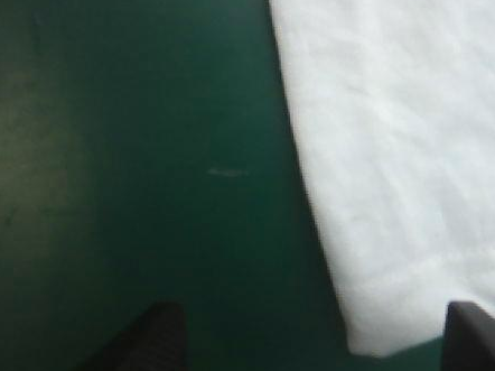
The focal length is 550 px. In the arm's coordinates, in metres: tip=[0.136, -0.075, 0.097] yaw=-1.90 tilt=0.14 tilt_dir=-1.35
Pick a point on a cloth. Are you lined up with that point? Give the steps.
Cloth: pixel (483, 99)
Going straight down, the gripper lands at: (308, 292)
Error right in the image ≈ 0.043 m
Error up in the image ≈ 0.047 m
Image right, in the arm's axes = (cos(yaw), sin(yaw)) = (cos(-1.90), sin(-1.90)) = (-0.323, -0.946)
Image up, in the arm's axes = (-sin(yaw), cos(yaw)) = (0.946, -0.323)
Move = error right · image right + error up · image up = 0.043 · (-0.323, -0.946) + 0.047 · (0.946, -0.323) = (0.031, -0.056) m
Goal = tip + move = (0.136, -0.075) + (0.031, -0.056) = (0.167, -0.131) m
Length of the move = √(0.031² + (-0.056)²) = 0.064 m
Lined up (within 0.02 m)? 0.064 ≥ 0.02, so no
